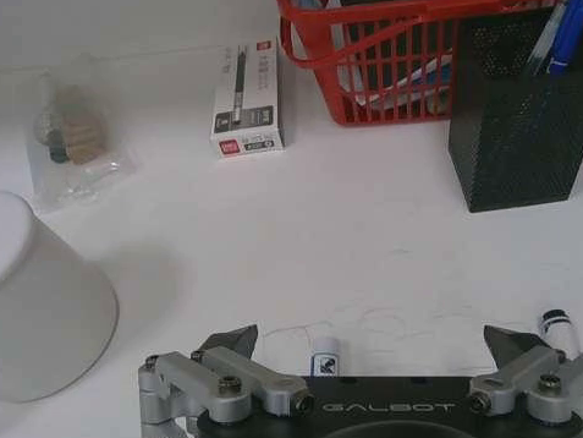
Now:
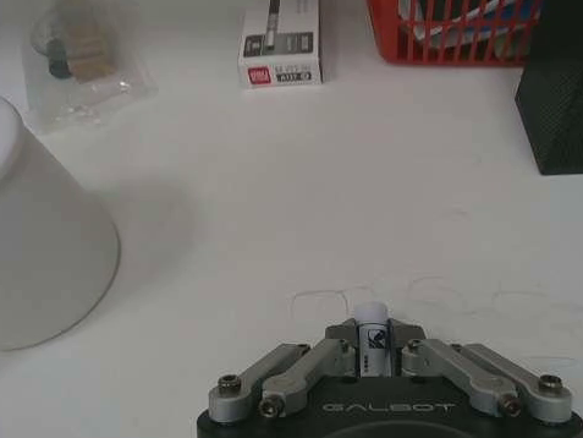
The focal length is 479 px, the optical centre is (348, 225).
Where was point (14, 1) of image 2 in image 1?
[16, 98]
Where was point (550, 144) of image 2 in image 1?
[472, 188]
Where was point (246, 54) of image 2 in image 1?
[216, 130]
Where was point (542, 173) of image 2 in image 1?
[470, 210]
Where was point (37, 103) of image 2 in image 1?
[41, 187]
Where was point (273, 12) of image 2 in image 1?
[238, 91]
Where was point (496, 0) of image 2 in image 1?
[419, 70]
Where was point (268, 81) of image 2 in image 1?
[237, 151]
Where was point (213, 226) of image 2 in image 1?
[195, 281]
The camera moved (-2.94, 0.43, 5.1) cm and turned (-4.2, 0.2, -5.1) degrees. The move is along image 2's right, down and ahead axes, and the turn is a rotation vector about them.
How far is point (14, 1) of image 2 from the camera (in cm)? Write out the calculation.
In image 1: (16, 98)
Lens distortion: small
With the camera's turn undone = (16, 98) rotated by (4.2, -0.2, 5.1) degrees = (20, 29)
Parallax in y = 29 - 1 = 28 px
Pixels from centre = 29 - 225 = -196 px
Depth = (focal length × move down - pixels from centre × move ahead) / parallax = (479 × 0.43 - (-196) × 5.1) / 28 = (205.97 - (-999.6)) / 28 = 1205.57 / 28 = 43.1 cm
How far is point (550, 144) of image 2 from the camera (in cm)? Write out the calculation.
In image 1: (472, 188)
Lens distortion: small
With the camera's turn undone = (472, 188) rotated by (4.2, -0.2, 5.1) degrees = (476, 164)
Parallax in x = 476 - 550 = -74 px
Pixels from centre = 476 - 348 = 128 px
Depth = (focal length × move right - pixels from centre × move ahead) / parallax = (479 × (-2.94) - 128 × 5.1) / (-74) = (-1408.26 - 652.8) / (-74) = -2061.06 / (-74) = 27.9 cm
